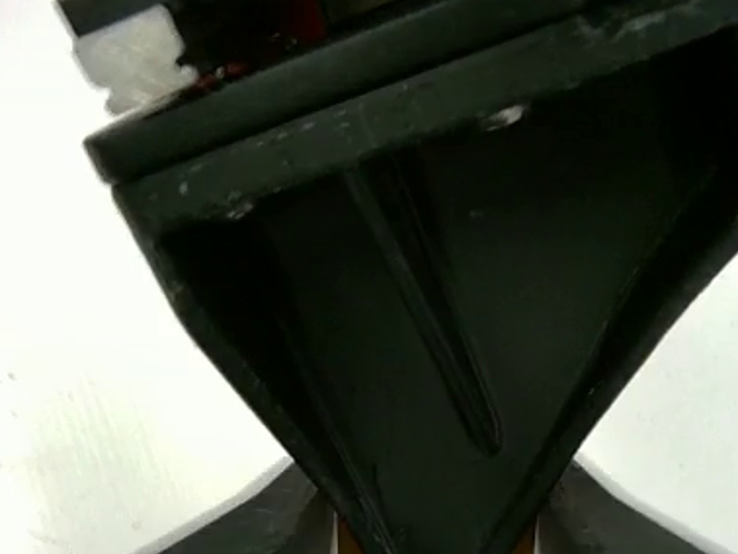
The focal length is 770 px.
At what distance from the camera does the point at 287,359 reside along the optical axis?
0.096 metres

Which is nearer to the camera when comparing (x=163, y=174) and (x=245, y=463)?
(x=163, y=174)

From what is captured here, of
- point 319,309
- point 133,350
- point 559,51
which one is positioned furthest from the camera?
point 133,350

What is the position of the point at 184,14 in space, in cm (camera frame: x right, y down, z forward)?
(-1.6, -2.2, 6.9)

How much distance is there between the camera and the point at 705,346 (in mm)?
363

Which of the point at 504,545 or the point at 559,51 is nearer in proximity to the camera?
the point at 559,51

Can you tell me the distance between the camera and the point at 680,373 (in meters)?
0.357

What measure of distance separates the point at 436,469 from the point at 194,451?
0.233m

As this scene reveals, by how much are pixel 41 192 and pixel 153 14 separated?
308 mm

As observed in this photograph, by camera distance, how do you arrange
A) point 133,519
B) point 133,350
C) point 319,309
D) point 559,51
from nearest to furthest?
point 559,51, point 319,309, point 133,519, point 133,350

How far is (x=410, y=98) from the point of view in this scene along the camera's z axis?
6.8 centimetres

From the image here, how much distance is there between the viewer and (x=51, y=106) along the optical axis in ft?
1.188

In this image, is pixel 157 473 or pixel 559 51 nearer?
pixel 559 51

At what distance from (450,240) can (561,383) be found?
0.025 metres

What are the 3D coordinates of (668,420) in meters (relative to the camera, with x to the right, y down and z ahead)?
(0.141, 0.067, 0.348)

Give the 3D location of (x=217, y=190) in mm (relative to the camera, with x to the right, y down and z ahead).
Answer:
(-14, -8, 73)

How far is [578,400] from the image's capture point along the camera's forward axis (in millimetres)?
97

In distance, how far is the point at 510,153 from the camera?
8.6 cm

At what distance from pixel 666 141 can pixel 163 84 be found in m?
0.052

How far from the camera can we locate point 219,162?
0.072 metres

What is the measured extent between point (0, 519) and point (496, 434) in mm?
266

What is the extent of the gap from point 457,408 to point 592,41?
0.051 metres

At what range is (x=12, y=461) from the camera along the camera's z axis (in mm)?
309
